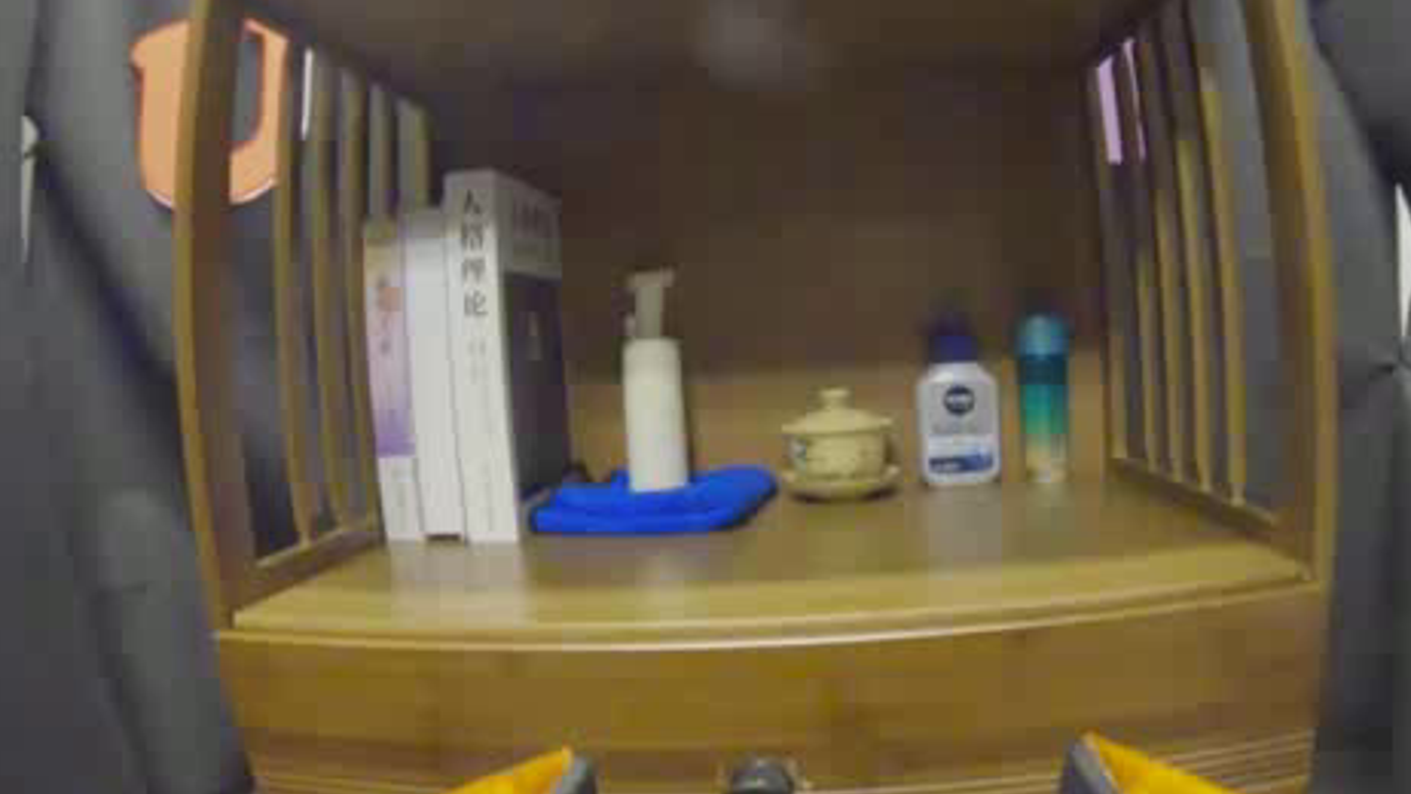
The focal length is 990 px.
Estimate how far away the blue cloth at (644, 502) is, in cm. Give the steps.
Real size: about 15.8 cm
Edges: (535, 508), (770, 496)
Size in pixels = sqrt((770 - 535)^2 + (508 - 496)^2) = 235 px
Depth = focal length * real size / size in pixels = 990 * 15.8 / 235 = 66.6 cm
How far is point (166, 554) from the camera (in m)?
1.027
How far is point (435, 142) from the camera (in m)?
0.732
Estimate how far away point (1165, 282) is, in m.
0.596
